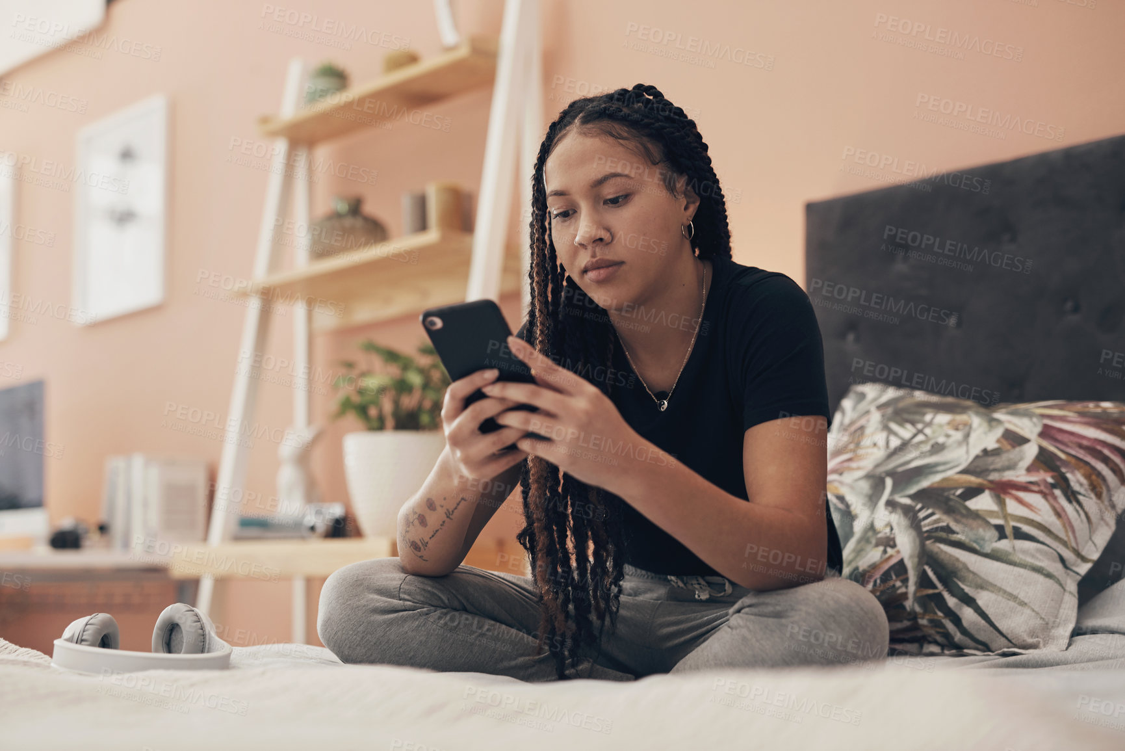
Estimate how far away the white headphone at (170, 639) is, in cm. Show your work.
Opposite edges: (52, 653), (231, 646)
Physical span parallel to the image plane ≈ 17.3 cm
Span in the image = √((231 − 52)² + (653 − 646)²) = 179 px
Focal length ≈ 990 px
Depth = focal length × physical span ÷ span in the image = 990 × 17.3 ÷ 179 = 95.7 cm
